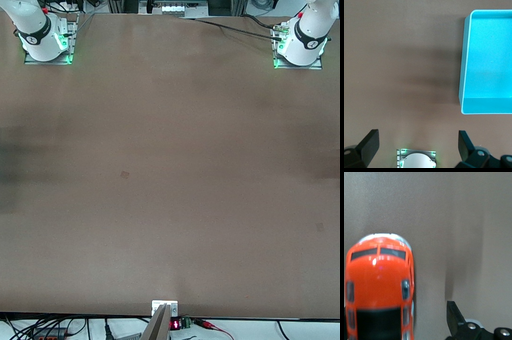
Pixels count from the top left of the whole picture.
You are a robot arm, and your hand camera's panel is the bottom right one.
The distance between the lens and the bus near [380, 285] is 10.9 centimetres.
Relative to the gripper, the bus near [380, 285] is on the left.
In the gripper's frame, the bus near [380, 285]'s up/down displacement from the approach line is 4.0 centimetres up.
